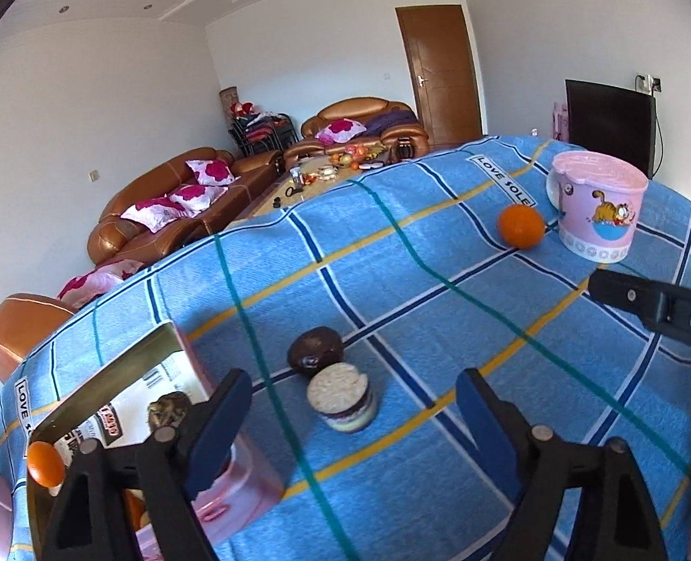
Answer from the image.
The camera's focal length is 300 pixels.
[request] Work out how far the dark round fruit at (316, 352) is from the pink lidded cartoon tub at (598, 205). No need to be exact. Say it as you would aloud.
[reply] Twenty-five centimetres.
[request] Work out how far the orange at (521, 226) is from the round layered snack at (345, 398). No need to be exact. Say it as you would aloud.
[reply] Twenty-two centimetres.
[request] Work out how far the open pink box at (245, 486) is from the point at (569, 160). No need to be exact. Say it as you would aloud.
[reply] Thirty-five centimetres.
